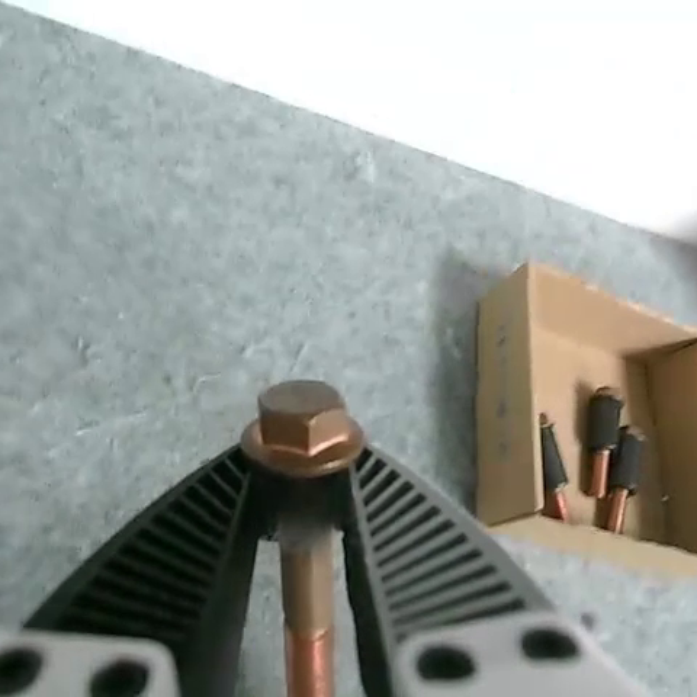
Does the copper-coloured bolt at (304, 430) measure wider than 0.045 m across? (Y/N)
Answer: N
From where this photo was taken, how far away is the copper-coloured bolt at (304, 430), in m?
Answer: 0.114 m
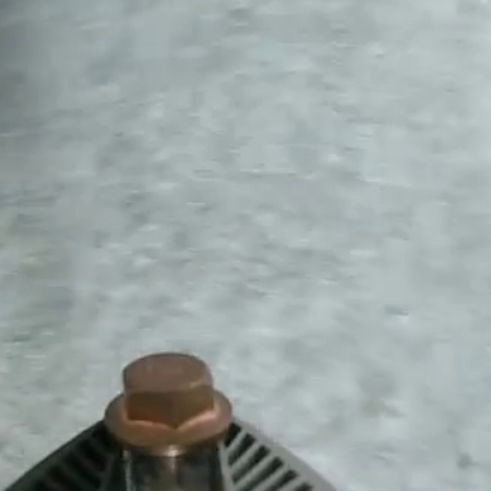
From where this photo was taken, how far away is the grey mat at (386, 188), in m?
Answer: 0.221 m
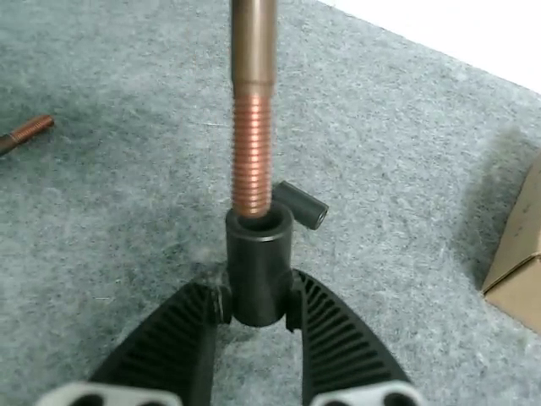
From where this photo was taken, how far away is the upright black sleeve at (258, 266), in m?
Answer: 0.104 m
